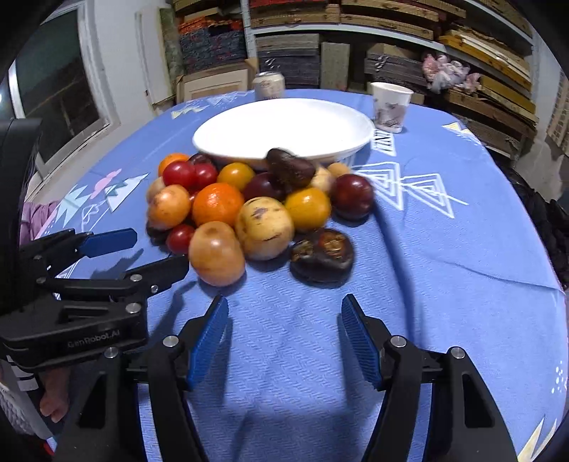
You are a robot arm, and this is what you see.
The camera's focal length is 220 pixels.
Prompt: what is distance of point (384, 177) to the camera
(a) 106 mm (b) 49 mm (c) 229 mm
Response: c

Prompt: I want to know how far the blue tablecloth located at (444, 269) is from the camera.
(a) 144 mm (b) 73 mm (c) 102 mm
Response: a

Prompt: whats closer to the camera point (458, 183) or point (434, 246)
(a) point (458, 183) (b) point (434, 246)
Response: b

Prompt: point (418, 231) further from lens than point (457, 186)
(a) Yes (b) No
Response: b

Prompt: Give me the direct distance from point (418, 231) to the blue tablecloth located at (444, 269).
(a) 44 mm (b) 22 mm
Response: a

